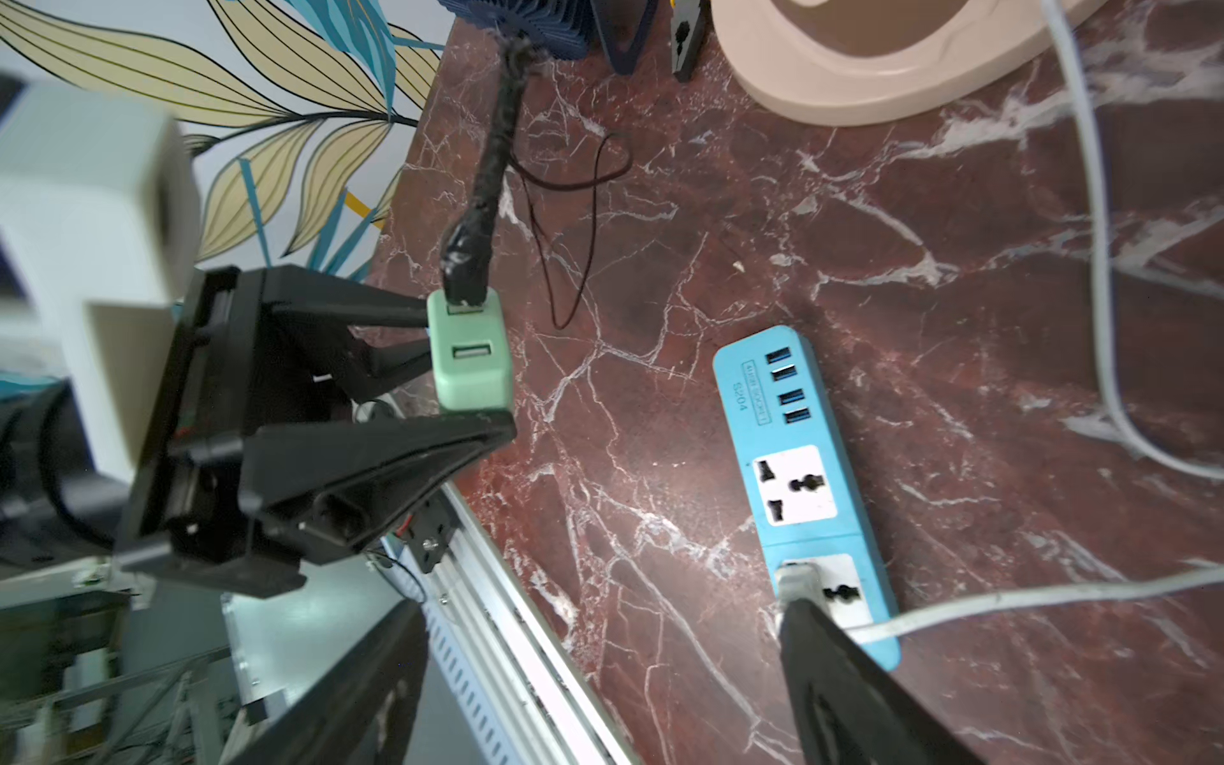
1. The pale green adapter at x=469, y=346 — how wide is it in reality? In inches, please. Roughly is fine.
1 inch
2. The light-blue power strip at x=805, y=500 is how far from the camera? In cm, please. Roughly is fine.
22 centimetres
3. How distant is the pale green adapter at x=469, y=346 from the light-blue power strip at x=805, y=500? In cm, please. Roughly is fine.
18 centimetres
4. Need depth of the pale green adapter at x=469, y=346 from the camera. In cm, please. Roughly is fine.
15 centimetres
